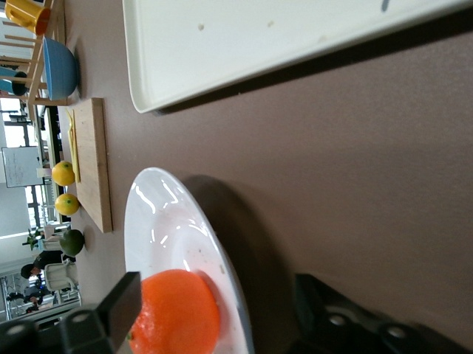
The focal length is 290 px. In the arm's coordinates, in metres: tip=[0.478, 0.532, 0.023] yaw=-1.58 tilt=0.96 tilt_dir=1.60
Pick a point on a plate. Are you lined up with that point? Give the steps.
Plate: pixel (170, 235)
Spot straight below the gripper: (251, 270)
Offset right in the image: about -0.103 m
Offset up in the image: about -0.005 m (measured parallel to the ground, though from here the point appears above the landing spot)
Image right, in the arm's axes = (cos(yaw), sin(yaw)) = (cos(-1.58), sin(-1.58)) = (-0.009, -1.000)
Image up, in the arm's axes = (-sin(yaw), cos(yaw)) = (1.000, -0.009)
Move = offset right * image right + offset up * image up = -0.103 * (-0.009, -1.000) + (-0.005) * (1.000, -0.009) = (-0.004, 0.103) m
New position = tip + move = (0.478, 0.532) + (-0.004, 0.103) = (0.474, 0.635) m
Distance to move = sqrt((-0.004)^2 + 0.103^2) = 0.103 m
Lined up (within 0.02 m)? 0.103 >= 0.02, so no
